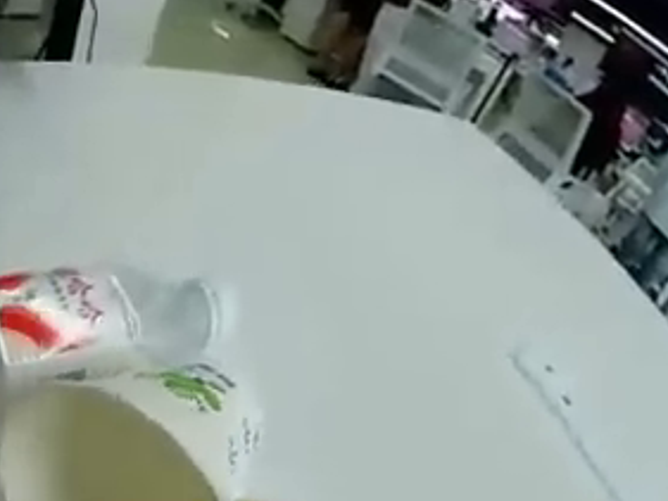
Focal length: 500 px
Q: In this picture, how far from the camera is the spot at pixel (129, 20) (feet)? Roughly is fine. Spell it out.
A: Six feet
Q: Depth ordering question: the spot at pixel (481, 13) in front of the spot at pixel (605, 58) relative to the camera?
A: Nope
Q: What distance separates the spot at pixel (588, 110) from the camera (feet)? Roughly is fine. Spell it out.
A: Seven feet
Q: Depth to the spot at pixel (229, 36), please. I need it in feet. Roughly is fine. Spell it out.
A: Twelve feet
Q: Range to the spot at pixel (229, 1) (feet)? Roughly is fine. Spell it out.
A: Fourteen feet
